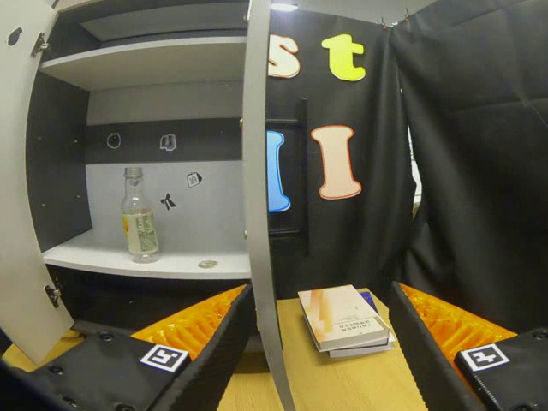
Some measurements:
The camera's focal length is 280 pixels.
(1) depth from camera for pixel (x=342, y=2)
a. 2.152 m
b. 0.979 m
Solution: b
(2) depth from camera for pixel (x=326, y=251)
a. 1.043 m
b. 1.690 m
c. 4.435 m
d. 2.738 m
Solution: a
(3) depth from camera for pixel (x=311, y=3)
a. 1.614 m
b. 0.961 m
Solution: b
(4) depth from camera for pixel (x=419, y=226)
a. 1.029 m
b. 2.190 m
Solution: a
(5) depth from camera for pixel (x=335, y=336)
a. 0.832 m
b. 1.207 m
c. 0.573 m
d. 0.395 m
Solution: c
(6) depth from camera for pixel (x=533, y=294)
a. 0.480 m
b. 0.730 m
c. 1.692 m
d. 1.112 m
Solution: a
